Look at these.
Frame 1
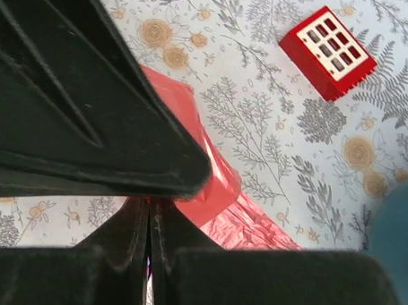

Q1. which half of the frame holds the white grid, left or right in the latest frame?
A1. right

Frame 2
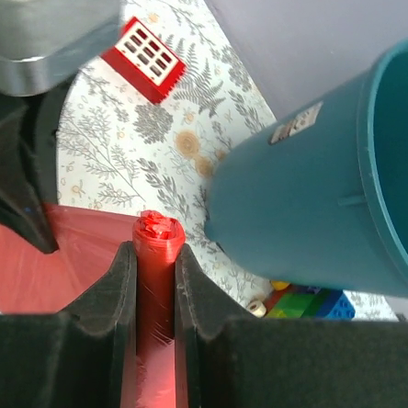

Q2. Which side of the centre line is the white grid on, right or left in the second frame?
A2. left

